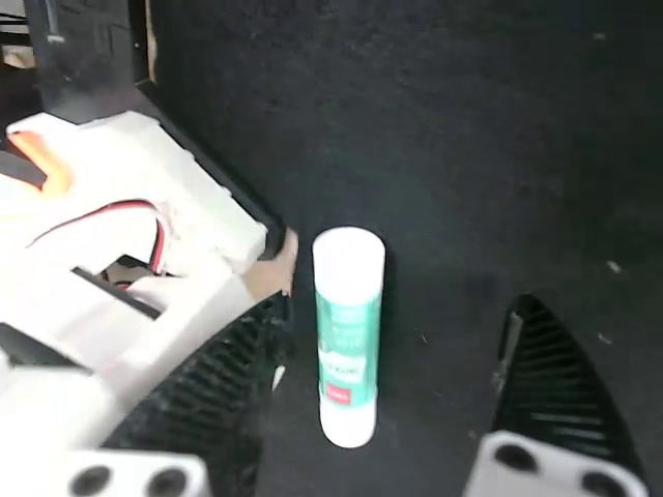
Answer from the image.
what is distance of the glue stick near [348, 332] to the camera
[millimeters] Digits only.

142

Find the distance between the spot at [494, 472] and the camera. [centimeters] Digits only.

7.3

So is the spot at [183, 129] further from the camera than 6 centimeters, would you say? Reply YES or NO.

YES

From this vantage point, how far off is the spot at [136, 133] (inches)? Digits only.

5.3

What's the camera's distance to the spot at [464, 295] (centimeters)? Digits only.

14.0

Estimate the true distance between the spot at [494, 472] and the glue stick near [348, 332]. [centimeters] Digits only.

7.2

